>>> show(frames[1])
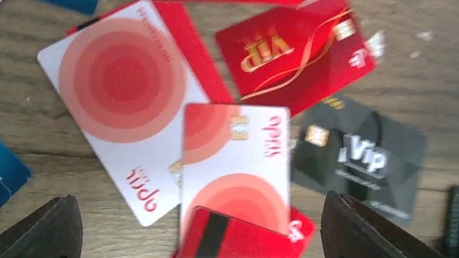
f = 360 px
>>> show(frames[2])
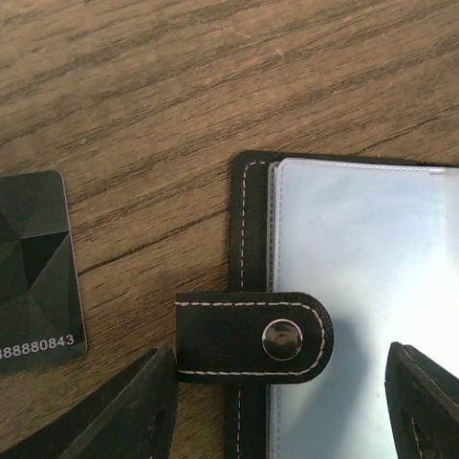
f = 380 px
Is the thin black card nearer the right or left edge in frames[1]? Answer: Right
